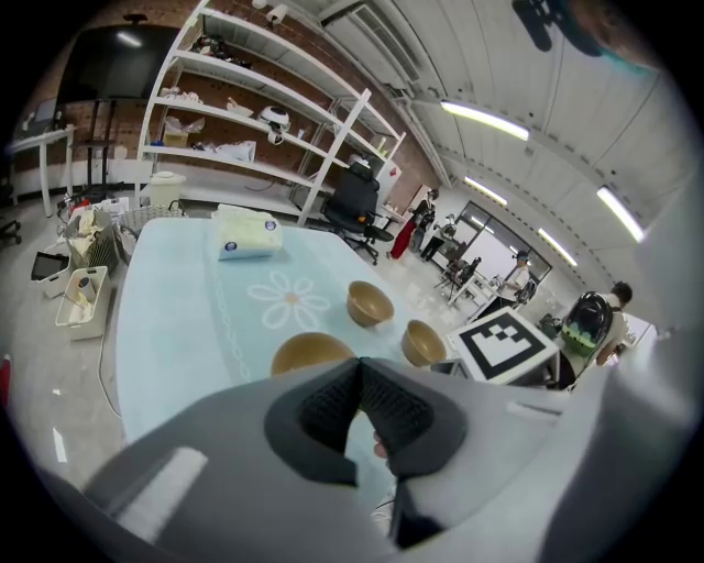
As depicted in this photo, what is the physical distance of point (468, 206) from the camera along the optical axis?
182.44 inches

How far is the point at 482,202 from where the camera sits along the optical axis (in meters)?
4.305

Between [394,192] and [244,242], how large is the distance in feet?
14.481

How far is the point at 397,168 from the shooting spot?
2637mm

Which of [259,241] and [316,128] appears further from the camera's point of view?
[316,128]

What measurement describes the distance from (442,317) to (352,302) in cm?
248.0

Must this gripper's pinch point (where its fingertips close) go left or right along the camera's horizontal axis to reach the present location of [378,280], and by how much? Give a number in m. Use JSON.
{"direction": "right", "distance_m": 0.073}

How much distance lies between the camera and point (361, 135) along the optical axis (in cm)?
233.0

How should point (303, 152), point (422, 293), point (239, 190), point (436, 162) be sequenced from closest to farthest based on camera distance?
point (239, 190) → point (303, 152) → point (422, 293) → point (436, 162)

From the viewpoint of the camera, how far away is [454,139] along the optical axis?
8.512ft

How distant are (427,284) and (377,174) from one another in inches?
88.05

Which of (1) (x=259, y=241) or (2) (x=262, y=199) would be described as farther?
(2) (x=262, y=199)

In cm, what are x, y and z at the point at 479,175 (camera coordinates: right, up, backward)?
(319.5, 270.6, -325.0)

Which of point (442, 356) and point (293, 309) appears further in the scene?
point (442, 356)

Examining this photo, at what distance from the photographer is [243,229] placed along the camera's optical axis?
0.906ft

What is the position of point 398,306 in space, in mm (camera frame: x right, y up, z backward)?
(133, -79, -489)

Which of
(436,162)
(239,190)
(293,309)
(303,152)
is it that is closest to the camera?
(293,309)

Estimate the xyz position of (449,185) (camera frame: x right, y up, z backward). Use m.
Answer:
(3.096, 3.121, -4.573)

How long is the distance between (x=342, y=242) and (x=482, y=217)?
19.470 feet

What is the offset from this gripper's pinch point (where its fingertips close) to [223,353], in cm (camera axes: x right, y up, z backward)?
(-17.1, -3.8, -5.5)

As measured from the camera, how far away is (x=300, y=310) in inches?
11.48

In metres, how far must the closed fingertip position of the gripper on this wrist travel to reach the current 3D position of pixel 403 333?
0.317

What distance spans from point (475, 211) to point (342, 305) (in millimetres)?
6205

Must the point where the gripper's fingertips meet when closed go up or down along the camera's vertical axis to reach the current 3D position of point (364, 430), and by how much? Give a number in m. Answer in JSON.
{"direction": "down", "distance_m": 0.149}

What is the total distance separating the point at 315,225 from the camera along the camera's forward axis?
2444 millimetres

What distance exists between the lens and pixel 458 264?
3.212 meters

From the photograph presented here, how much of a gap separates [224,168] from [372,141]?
241.3cm
